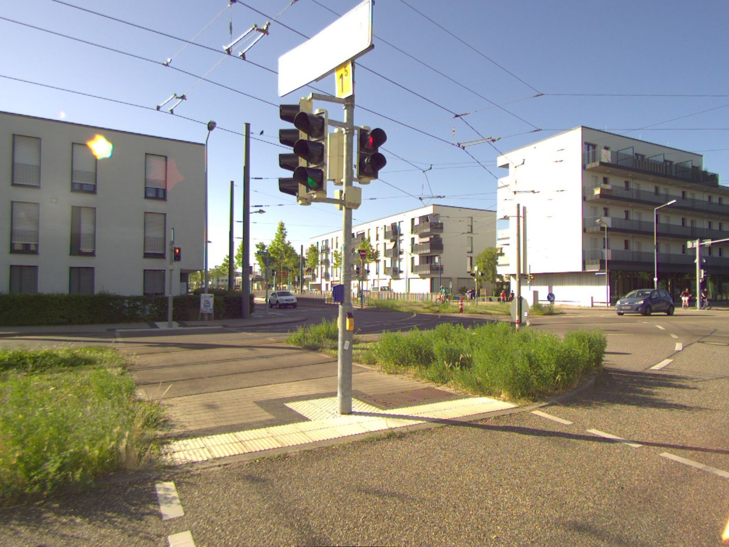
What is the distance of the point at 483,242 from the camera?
69.8 metres

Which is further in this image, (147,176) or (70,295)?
(147,176)

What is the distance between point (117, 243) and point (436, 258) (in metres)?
49.4

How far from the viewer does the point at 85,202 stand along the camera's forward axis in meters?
21.4

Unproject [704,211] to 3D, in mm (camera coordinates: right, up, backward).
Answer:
(38236, 6724, -51471)

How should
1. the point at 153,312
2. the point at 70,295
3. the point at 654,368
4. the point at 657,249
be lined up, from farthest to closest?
the point at 657,249 → the point at 153,312 → the point at 70,295 → the point at 654,368

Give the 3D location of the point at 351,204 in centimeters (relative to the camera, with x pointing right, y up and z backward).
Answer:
(-15, 74, -505)

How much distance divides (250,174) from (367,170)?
797 inches

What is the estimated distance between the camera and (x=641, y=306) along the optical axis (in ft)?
83.7

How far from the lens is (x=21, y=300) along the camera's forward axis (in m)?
16.9

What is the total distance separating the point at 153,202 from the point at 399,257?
5237 centimetres

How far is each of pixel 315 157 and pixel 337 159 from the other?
0.54 metres

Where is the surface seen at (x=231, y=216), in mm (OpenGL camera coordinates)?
(-11561, 4729, -38788)

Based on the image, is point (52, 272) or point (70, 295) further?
point (52, 272)

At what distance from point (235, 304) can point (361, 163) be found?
2005 centimetres

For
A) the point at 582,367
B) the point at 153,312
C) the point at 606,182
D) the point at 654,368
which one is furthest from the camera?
the point at 606,182

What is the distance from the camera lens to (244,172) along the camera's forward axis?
24033 mm

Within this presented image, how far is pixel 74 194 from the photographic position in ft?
69.4

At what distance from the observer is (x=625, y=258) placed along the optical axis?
43343 millimetres

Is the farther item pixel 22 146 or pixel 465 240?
pixel 465 240

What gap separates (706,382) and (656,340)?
4.79 metres

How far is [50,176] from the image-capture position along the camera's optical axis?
2072cm

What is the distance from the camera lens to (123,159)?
22325 mm
